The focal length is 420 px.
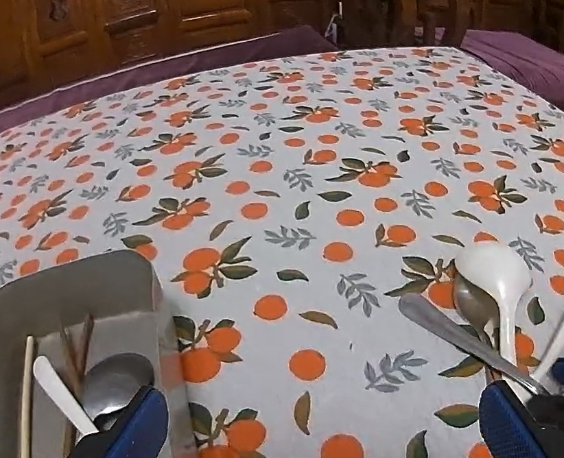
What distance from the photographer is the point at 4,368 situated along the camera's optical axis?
21.6 cm

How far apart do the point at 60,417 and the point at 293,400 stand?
0.468ft

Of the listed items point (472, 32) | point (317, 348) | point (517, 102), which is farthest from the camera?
point (472, 32)

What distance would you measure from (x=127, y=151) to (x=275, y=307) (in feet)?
0.953

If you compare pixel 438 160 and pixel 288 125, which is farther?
pixel 288 125

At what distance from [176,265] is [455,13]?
0.780 metres

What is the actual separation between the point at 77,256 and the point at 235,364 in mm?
173

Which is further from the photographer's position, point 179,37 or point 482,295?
point 179,37

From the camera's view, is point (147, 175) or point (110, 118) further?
point (110, 118)

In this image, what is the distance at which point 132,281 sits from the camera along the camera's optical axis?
25.0cm

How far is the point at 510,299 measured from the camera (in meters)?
0.233

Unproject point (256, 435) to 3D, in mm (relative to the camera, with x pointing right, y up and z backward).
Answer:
(-15, -107, -201)

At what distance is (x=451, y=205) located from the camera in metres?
0.335

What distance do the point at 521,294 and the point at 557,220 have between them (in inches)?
4.88

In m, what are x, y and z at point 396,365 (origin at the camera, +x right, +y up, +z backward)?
(0.065, -0.077, -0.226)

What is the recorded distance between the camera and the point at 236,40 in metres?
1.193

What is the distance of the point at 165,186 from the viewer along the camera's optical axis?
1.279 ft

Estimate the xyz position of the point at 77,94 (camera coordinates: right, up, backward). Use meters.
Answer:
(-0.557, 0.374, -1.013)

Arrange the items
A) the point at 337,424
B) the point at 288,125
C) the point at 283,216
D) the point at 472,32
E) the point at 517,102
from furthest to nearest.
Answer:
the point at 472,32 > the point at 517,102 > the point at 288,125 > the point at 283,216 > the point at 337,424

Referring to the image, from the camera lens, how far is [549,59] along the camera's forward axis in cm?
97.3

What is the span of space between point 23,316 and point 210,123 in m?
0.317

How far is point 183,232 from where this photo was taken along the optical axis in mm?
333

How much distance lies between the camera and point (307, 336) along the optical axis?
0.812 ft
